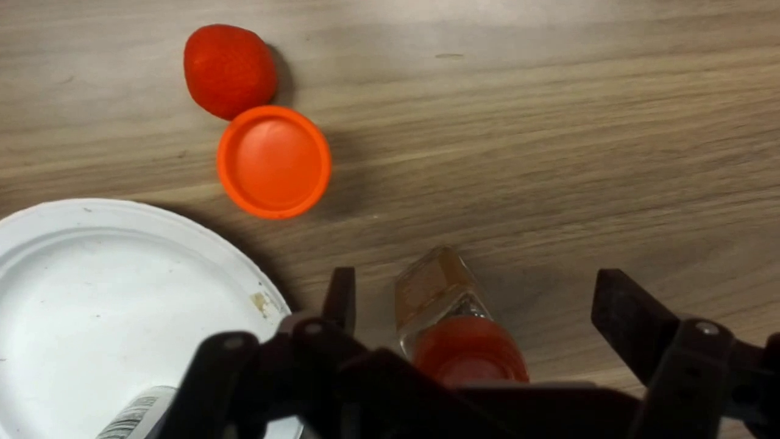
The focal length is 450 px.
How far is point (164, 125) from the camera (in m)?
0.250
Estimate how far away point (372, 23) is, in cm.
24.0
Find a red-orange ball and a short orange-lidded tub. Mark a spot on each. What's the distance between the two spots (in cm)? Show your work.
Red-orange ball: pixel (228, 70), depth: about 20.2 cm
Short orange-lidded tub: pixel (274, 162), depth: about 20.4 cm
Difference across the image: about 4.6 cm
Depth difference = 20.4 - 20.2 = 0.2 cm
Straight-line distance = sqrt(difference across the image^2 + depth difference^2) = sqrt(4.6^2 + 0.2^2) = 4.6 cm
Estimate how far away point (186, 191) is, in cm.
25.8
